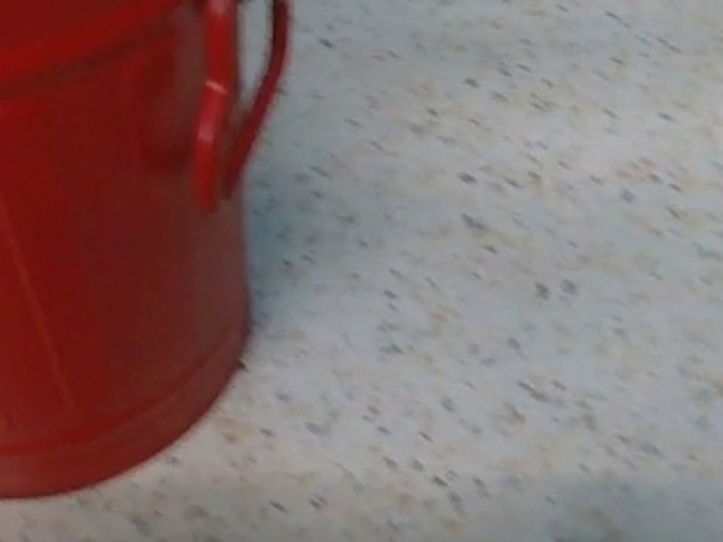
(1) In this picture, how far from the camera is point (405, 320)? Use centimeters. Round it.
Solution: 20
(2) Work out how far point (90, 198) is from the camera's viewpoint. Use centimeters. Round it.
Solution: 12
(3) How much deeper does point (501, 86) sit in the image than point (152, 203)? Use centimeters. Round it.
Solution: 13
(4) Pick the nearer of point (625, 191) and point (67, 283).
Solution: point (67, 283)
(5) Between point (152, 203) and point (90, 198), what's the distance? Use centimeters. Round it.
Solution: 1
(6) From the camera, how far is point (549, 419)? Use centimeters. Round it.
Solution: 19
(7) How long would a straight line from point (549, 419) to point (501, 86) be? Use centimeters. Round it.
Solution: 11
